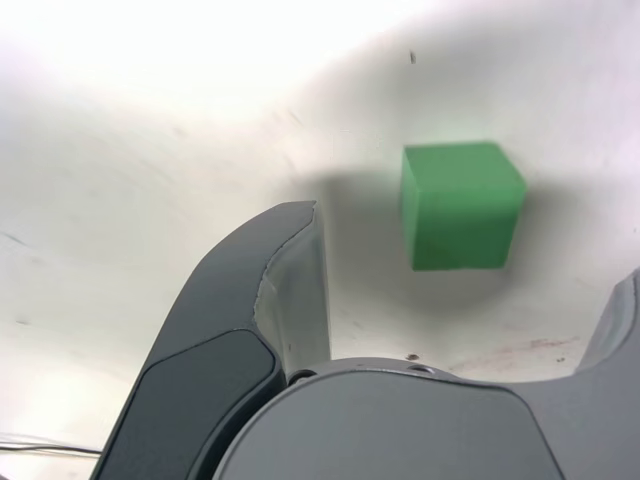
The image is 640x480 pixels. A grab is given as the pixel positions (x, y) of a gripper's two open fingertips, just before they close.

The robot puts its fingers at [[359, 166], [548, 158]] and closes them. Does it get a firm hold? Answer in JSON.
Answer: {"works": true}

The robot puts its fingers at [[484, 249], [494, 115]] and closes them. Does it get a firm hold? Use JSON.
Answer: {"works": true}

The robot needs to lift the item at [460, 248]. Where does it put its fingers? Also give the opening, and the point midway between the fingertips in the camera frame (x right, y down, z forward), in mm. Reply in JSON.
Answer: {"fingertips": [[359, 190], [529, 220]], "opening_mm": 80, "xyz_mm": [59, -16, 178]}

